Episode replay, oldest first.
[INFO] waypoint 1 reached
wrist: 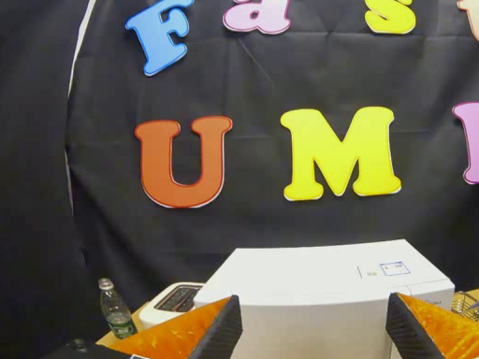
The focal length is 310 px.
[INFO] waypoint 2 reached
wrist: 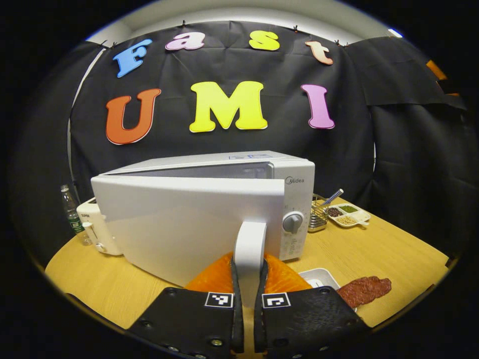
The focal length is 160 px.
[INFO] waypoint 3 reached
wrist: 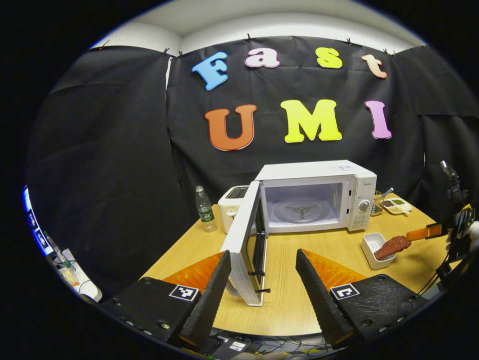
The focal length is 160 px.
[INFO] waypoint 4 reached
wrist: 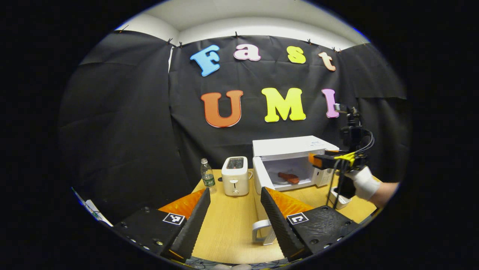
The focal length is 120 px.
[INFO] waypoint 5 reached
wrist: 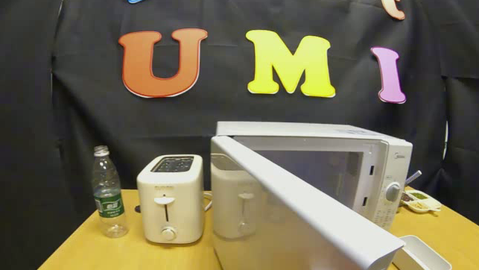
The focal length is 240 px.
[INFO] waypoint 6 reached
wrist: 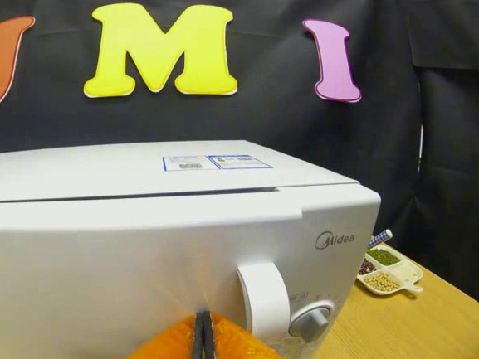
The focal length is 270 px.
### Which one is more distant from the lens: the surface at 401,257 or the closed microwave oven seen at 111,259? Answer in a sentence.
For the surface at 401,257 versus the closed microwave oven seen at 111,259, the deeper object is the surface at 401,257.

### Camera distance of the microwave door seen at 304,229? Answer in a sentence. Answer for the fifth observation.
From where the picture was taken, the microwave door seen at 304,229 is about 12.6 centimeters away.

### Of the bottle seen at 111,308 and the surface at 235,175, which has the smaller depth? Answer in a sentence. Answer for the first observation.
Of the bottle seen at 111,308 and the surface at 235,175, the camera is closer to the bottle seen at 111,308.

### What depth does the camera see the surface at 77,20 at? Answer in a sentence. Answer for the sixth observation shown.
Measured from the camera, the surface at 77,20 is 40.8 centimeters away.

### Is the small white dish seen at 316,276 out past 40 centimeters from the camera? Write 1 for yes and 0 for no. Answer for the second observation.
0

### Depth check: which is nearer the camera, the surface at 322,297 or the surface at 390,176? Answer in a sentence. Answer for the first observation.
Of the surface at 322,297 and the surface at 390,176, the one in front from the camera's view is the surface at 322,297.

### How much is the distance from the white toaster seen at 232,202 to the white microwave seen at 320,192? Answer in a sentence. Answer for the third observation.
As the crow flies, the white toaster seen at 232,202 to the white microwave seen at 320,192 is 37.7 centimeters.

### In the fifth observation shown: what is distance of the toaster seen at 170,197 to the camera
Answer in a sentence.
Looking through the camera, the toaster seen at 170,197 is about 38.5 centimeters away.

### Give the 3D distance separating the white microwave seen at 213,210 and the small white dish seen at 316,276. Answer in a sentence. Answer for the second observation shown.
The actual distance between the white microwave seen at 213,210 and the small white dish seen at 316,276 is close to 24.5 centimeters.

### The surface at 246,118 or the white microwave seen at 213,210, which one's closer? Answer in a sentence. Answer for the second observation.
From the camera's viewpoint, the closer of the white microwave seen at 213,210 and the surface at 246,118 is the white microwave seen at 213,210.

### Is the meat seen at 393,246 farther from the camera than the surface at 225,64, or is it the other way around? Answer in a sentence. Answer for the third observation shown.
Seen from the camera, of the meat seen at 393,246 and the surface at 225,64 the further one is the surface at 225,64.

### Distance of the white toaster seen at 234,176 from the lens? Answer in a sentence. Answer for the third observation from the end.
The white toaster seen at 234,176 lies at roughly 47.2 centimeters from the camera.

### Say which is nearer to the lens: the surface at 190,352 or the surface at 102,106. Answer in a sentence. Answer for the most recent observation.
Between the surface at 190,352 and the surface at 102,106, the one closer to the camera is the surface at 190,352.

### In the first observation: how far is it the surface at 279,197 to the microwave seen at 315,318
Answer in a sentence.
The Euclidean distance from the surface at 279,197 to the microwave seen at 315,318 measures 48.0 centimeters.

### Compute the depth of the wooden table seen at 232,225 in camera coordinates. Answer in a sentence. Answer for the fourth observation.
The scene depth at the wooden table seen at 232,225 is 32.1 centimeters.

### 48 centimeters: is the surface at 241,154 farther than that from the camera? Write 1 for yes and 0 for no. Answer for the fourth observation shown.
1

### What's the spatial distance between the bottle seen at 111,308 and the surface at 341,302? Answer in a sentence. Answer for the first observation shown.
The distance from the bottle seen at 111,308 to the surface at 341,302 is 43.6 centimeters.

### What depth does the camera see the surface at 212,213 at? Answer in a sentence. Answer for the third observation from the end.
The camera is separated from the surface at 212,213 by 39.0 centimeters.

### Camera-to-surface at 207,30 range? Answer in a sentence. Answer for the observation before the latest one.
Measured from the camera, the surface at 207,30 is 77.2 centimeters away.

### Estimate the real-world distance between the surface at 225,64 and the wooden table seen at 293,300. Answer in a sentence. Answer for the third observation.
Going straight from the surface at 225,64 to the wooden table seen at 293,300 covers 127.6 centimeters.

